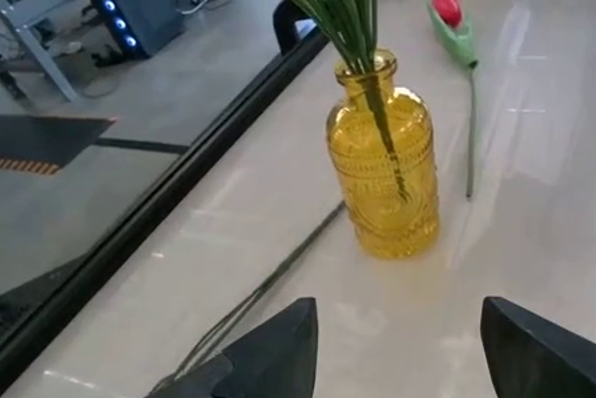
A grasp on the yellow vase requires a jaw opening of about 6 centimetres.
